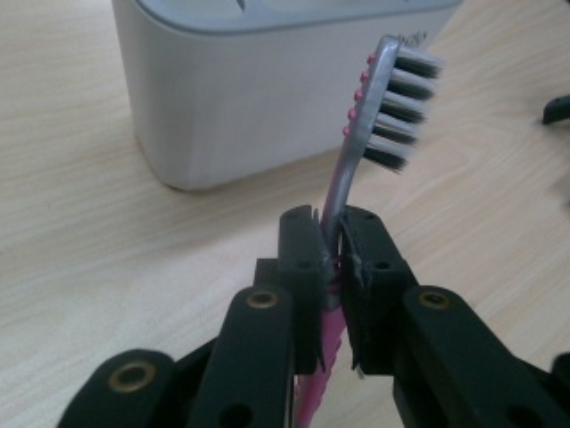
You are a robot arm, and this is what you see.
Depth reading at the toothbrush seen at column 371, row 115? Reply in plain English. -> From the viewpoint of this photo, the toothbrush seen at column 371, row 115 is 91 millimeters away.
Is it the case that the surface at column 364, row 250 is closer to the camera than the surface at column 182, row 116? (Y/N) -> Y.
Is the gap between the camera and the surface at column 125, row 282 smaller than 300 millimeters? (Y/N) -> Y.
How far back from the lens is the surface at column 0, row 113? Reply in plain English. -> Seen from the camera, the surface at column 0, row 113 lies at a depth of 209 millimeters.
